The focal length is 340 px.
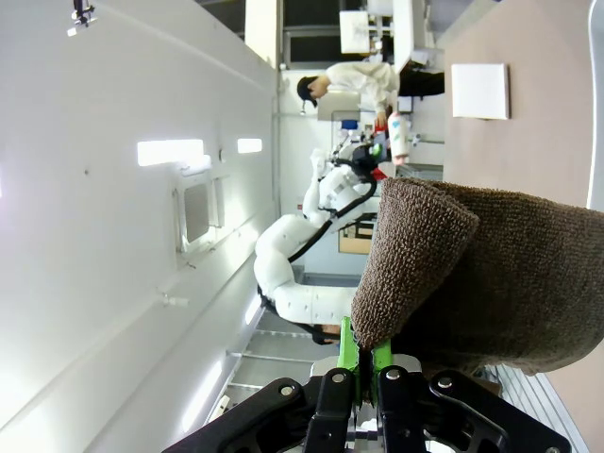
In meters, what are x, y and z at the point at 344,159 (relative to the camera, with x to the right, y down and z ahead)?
(0.153, -0.249, 1.071)

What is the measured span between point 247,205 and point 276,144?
5.731 feet

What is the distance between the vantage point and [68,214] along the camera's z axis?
1.700 m

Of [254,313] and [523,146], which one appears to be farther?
[254,313]

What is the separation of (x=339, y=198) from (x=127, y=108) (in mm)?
1894

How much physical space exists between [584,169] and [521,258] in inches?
13.14

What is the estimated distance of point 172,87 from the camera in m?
2.703

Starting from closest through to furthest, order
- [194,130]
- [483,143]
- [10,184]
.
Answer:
[483,143] → [10,184] → [194,130]

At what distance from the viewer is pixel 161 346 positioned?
262.1 centimetres

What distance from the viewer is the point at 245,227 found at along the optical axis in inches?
180.01

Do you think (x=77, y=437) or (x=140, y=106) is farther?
(x=140, y=106)

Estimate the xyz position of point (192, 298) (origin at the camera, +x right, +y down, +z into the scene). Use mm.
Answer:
(-1002, 595, 3190)

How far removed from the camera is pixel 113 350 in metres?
2.045

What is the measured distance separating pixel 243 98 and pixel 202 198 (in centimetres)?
181.1

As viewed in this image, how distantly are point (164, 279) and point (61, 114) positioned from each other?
5.184 ft

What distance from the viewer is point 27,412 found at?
124.3 centimetres

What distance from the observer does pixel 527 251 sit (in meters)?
0.115

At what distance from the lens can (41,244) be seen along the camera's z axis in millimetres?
1501

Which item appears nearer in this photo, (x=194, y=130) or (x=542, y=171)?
(x=542, y=171)

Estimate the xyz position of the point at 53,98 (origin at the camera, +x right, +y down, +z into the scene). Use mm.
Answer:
(-1372, -781, 1485)

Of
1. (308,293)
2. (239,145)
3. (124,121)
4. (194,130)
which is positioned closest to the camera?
(308,293)

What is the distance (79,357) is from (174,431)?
1385 mm

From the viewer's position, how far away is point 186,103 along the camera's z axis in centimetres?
296.5
